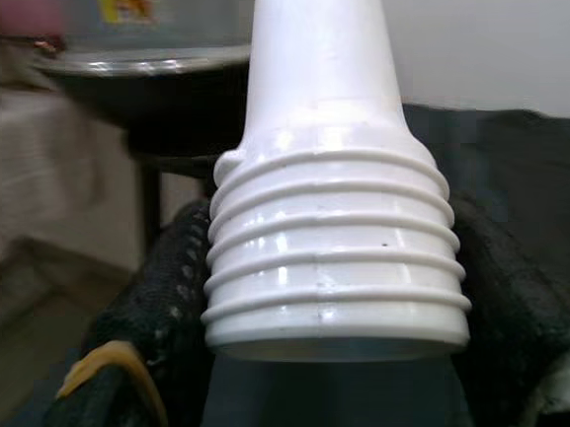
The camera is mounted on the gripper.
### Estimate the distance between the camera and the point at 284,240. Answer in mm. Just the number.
61

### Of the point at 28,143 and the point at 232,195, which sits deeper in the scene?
point at 28,143

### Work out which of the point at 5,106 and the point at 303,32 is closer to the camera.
point at 303,32

